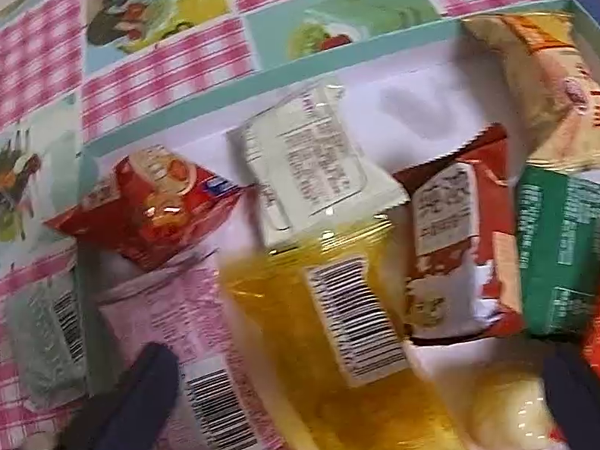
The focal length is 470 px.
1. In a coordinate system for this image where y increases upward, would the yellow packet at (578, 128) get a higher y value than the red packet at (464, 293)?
yes
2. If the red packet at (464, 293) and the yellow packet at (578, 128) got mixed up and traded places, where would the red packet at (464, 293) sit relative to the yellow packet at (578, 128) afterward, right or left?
right
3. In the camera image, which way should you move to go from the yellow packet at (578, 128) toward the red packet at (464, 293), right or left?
left
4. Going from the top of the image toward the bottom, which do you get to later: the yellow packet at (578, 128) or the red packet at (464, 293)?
the red packet
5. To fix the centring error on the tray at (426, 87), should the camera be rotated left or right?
right
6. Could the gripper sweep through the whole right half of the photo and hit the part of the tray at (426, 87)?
yes
